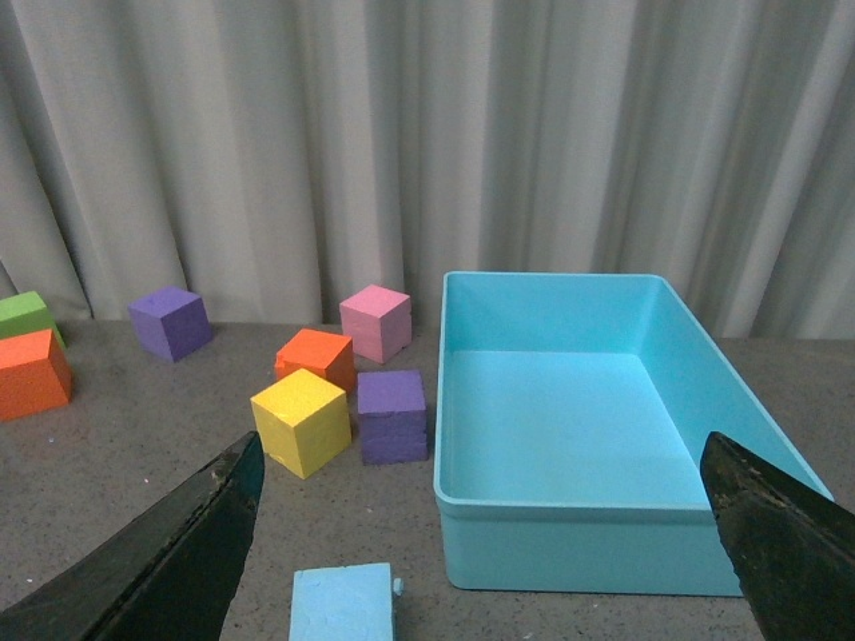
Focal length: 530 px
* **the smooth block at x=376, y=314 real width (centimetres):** 8.0
